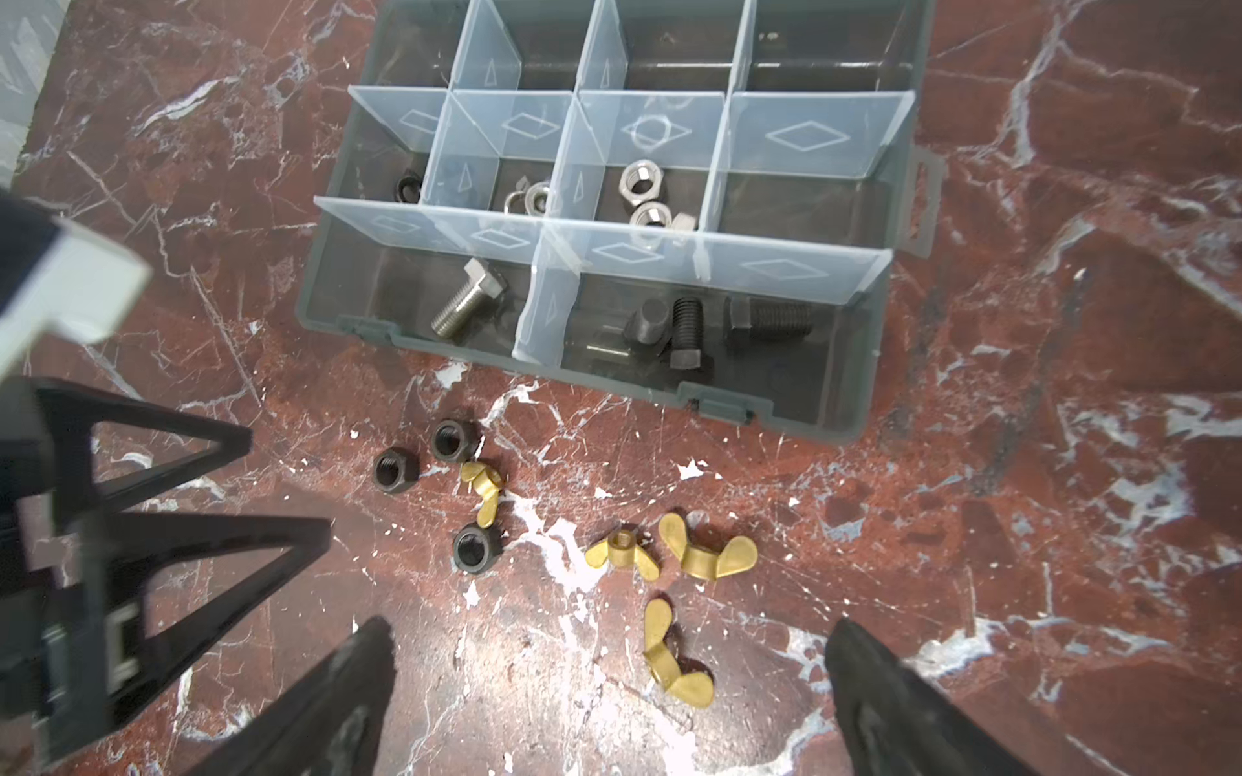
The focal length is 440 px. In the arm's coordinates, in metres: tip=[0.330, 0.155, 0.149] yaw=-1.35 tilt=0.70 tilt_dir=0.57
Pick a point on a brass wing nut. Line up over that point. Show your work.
Brass wing nut: at (705, 564)
Spot straight below the gripper: (674, 546)
Error right in the picture ≈ 0.015 m
Error up in the picture ≈ -0.006 m
Picture right, in the arm's axes = (cos(yaw), sin(yaw)) = (cos(-1.35), sin(-1.35)) = (0.219, -0.976)
Picture up, in the arm's axes = (-sin(yaw), cos(yaw)) = (0.976, 0.219)
Move = error right × picture right + error up × picture up = 0.015 × (0.219, -0.976) + (-0.006) × (0.976, 0.219) = (-0.003, -0.016) m
Target = tip + move = (0.330, 0.155) + (-0.003, -0.016) = (0.327, 0.139) m
Length of the move = √((-0.003)² + (-0.016)²) = 0.016 m
Lined up to begin with (within 0.02 m)? 0.016 < 0.02, so yes
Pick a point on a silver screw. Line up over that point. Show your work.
Silver screw: at (485, 284)
Spot straight below the gripper: (674, 546)
Error right in the picture ≈ -0.101 m
Error up in the picture ≈ 0.135 m
Picture right, in the arm's axes = (cos(yaw), sin(yaw)) = (cos(-1.35), sin(-1.35)) = (0.219, -0.976)
Picture up, in the arm's axes = (-sin(yaw), cos(yaw)) = (0.976, 0.219)
Move = error right × picture right + error up × picture up = -0.101 × (0.219, -0.976) + 0.135 × (0.976, 0.219) = (0.110, 0.128) m
Target = tip + move = (0.330, 0.155) + (0.110, 0.128) = (0.440, 0.283) m
Length of the move = √(0.110² + 0.128²) = 0.169 m
Lined up to begin with (within 0.02 m)? 0.169 ≥ 0.02, so no
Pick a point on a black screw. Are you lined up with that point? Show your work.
Black screw: at (757, 319)
Spot straight below the gripper: (674, 546)
Error right in the picture ≈ 0.045 m
Error up in the picture ≈ 0.101 m
Picture right, in the arm's axes = (cos(yaw), sin(yaw)) = (cos(-1.35), sin(-1.35)) = (0.219, -0.976)
Picture up, in the arm's axes = (-sin(yaw), cos(yaw)) = (0.976, 0.219)
Move = error right × picture right + error up × picture up = 0.045 × (0.219, -0.976) + 0.101 × (0.976, 0.219) = (0.108, -0.022) m
Target = tip + move = (0.330, 0.155) + (0.108, -0.022) = (0.438, 0.133) m
Length of the move = √(0.108² + (-0.022)²) = 0.110 m
Lined up (within 0.02 m)? 0.110 ≥ 0.02, so no
